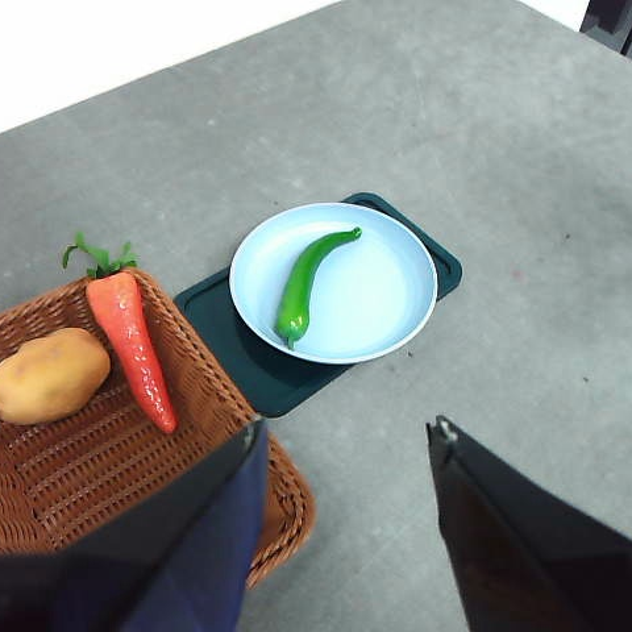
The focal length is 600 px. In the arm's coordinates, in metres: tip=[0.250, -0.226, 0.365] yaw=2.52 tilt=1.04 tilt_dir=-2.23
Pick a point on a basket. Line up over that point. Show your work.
Basket: pixel (50, 474)
Where the gripper would land: below the image
Error right in the image: about -0.213 m
Error up in the image: about 0.136 m
Image right, in the arm's axes = (cos(yaw), sin(yaw)) = (cos(2.52), sin(2.52)) = (-0.813, 0.582)
Image up, in the arm's axes = (-sin(yaw), cos(yaw)) = (-0.582, -0.813)
Move = error right * image right + error up * image up = -0.213 * (-0.813, 0.582) + 0.136 * (-0.582, -0.813) = (0.094, -0.235) m
Target = tip + move = (0.250, -0.226) + (0.094, -0.235) = (0.344, -0.461) m
Length of the move = sqrt(0.094^2 + (-0.235)^2) = 0.253 m
Lined up before the move (within 0.02 m)? 0.253 >= 0.02, so no
